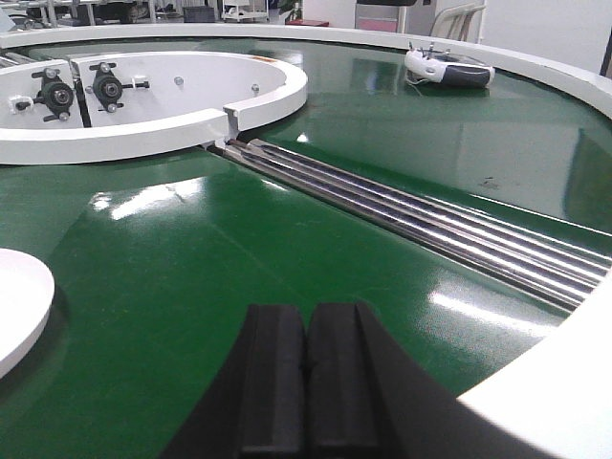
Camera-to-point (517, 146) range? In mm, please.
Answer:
652
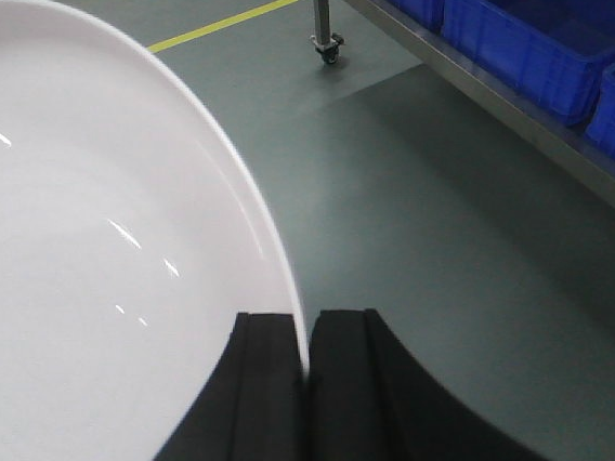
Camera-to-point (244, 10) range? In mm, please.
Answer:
2257
